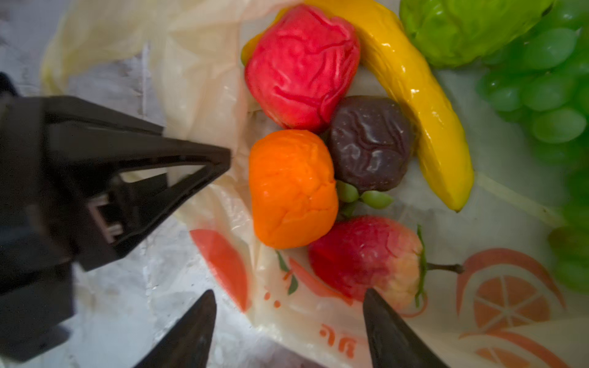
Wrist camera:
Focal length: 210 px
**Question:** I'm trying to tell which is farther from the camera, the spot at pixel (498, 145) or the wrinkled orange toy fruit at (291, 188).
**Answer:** the spot at pixel (498, 145)

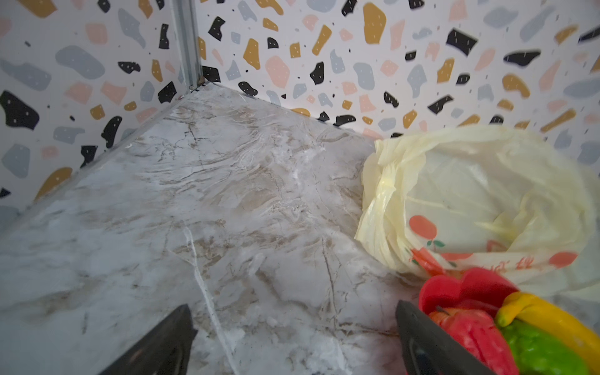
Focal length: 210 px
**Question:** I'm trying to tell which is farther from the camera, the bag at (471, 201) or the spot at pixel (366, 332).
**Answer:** the bag at (471, 201)

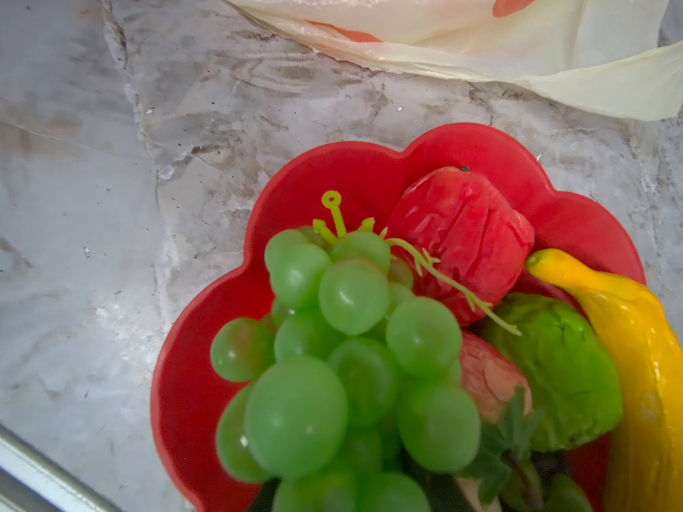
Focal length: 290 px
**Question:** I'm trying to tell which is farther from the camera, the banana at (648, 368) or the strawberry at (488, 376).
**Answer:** the banana

